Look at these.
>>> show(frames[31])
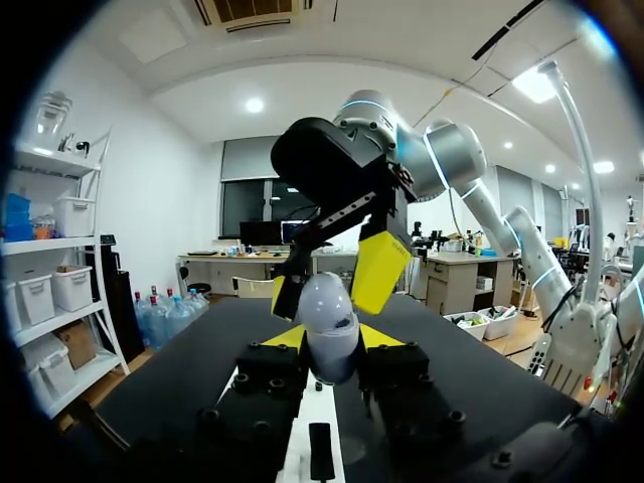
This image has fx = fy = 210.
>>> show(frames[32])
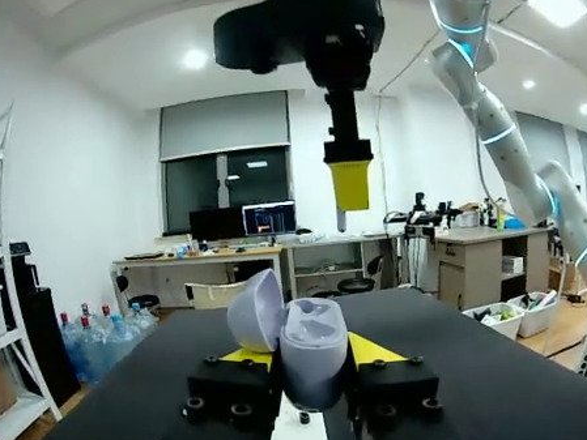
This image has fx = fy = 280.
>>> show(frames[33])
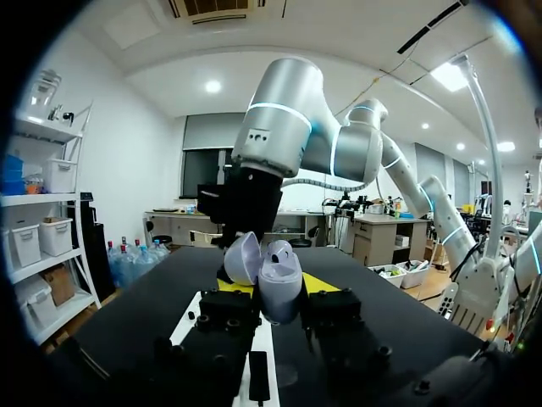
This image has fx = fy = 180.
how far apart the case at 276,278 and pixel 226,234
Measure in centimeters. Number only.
14
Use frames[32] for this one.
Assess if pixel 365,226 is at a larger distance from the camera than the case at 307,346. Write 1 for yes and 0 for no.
1
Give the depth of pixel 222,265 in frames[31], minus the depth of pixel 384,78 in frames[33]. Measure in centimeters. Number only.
123
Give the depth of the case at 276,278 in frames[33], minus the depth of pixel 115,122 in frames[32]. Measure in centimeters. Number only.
-228
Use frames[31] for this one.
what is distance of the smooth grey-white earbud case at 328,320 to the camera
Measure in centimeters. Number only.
9
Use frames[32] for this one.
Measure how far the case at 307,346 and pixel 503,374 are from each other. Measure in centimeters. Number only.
35
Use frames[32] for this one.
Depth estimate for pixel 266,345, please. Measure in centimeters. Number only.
8
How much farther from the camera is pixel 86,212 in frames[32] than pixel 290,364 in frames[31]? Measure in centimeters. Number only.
187
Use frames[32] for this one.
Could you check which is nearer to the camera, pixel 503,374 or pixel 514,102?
pixel 503,374
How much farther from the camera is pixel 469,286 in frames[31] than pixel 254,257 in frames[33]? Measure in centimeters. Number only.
152
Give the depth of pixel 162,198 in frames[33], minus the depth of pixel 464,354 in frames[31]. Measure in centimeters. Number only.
228
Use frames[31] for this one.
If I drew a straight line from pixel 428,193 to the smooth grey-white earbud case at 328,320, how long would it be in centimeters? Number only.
29
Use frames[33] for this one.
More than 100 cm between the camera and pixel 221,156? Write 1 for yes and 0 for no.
1
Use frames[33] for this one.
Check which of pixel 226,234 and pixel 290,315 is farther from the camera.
pixel 226,234
